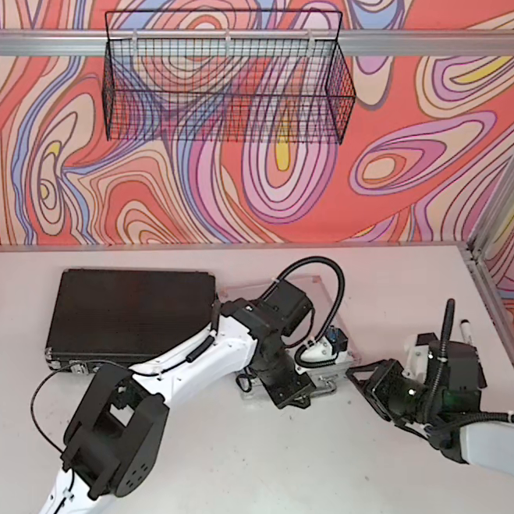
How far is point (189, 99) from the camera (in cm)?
100.8
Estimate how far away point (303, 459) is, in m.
0.93
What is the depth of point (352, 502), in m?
0.89
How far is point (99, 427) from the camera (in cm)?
62.2
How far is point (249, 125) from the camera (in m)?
1.05
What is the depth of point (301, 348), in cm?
86.1
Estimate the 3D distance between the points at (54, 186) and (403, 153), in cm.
68.5
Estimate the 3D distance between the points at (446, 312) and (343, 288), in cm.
14.7
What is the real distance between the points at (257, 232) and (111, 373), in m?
0.70
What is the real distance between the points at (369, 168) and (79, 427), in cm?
79.5
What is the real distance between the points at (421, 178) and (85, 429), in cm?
87.0
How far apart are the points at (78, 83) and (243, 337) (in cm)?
55.8
